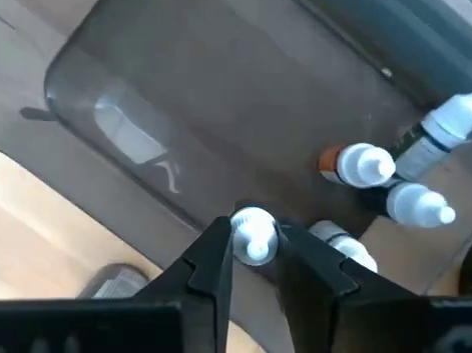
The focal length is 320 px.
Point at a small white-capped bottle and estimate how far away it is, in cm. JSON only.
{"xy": [358, 166], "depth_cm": 12.2}
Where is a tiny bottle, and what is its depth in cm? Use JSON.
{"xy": [425, 144], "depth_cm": 13.9}
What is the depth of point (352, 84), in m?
0.16
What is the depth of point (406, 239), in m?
0.17
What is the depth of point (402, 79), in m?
0.16
